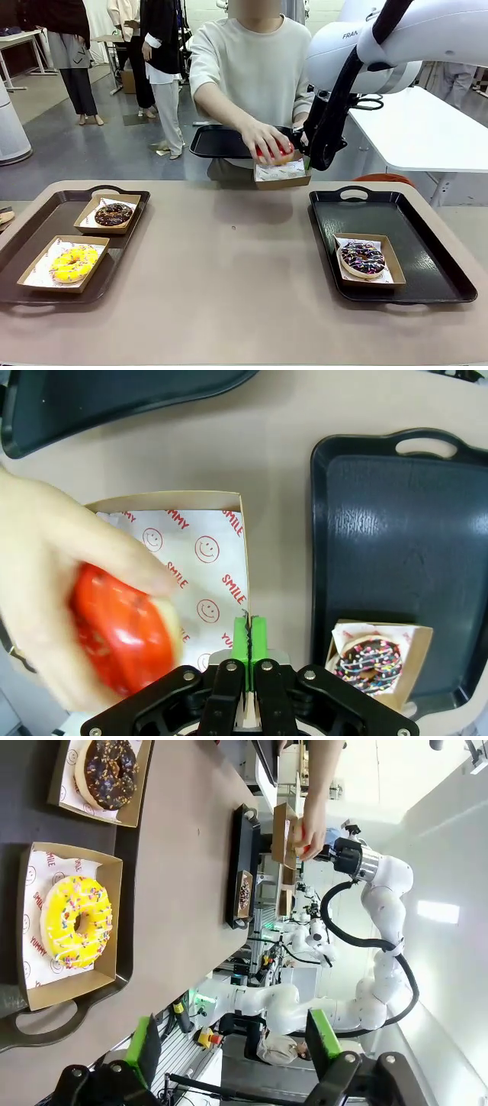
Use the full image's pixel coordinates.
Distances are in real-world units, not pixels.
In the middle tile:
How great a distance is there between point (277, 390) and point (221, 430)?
0.083 meters

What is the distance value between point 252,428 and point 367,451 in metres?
0.134

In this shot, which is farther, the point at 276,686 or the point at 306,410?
the point at 306,410

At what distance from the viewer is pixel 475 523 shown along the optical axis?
26.9 centimetres

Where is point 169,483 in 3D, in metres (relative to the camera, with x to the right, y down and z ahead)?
(-0.099, -0.096, 0.332)

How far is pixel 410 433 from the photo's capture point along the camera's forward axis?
0.239m

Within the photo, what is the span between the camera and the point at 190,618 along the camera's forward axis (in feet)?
0.559

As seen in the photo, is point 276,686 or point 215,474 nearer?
point 276,686

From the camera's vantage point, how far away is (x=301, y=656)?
36.0 cm

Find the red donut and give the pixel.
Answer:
(122,629)

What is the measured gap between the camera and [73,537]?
0.368 ft

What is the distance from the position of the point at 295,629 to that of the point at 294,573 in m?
0.076

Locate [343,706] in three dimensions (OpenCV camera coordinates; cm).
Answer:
(3.1, 4.8, 7.9)

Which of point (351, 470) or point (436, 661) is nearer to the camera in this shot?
point (351, 470)

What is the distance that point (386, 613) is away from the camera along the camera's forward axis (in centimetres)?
32.0

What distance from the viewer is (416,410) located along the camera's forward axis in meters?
0.253

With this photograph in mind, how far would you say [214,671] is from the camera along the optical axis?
0.341 ft

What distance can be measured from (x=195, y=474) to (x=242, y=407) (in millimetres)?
99
